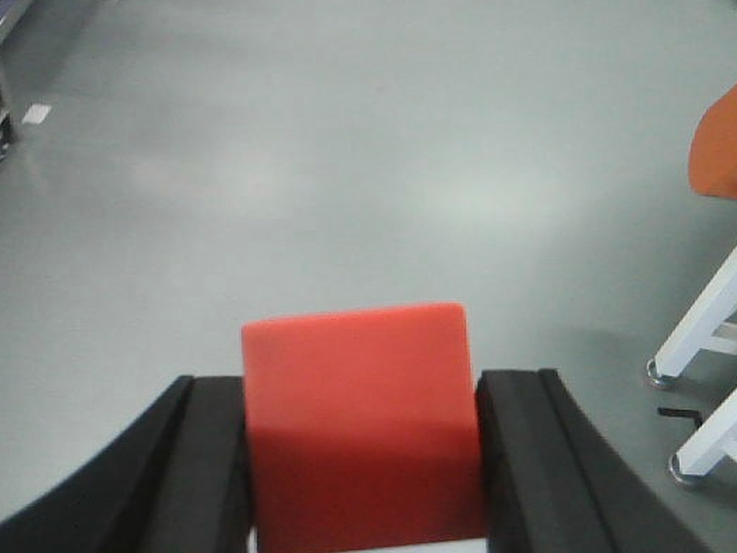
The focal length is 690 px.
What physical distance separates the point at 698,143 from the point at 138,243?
3.483 feet

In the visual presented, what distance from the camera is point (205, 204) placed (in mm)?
1513

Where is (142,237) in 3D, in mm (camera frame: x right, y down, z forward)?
(-467, -80, 1433)

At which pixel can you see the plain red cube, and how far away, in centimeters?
(358, 423), 11.2 centimeters

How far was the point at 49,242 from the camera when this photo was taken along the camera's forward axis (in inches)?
55.02

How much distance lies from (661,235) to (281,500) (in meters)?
1.65

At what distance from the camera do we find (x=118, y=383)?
121.5 centimetres

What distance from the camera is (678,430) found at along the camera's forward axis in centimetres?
129.5

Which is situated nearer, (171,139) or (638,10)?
(171,139)

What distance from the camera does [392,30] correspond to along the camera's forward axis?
6.718 ft

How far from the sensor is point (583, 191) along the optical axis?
1678 millimetres

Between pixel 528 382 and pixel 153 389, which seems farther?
pixel 153 389

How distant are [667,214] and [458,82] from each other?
0.66 m

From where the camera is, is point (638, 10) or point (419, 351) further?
point (638, 10)

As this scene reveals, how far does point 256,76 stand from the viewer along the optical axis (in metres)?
1.84

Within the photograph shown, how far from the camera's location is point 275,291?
138.3cm

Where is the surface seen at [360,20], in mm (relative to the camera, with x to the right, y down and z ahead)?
(-25, -776, 2066)

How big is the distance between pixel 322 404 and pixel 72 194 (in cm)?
152.7
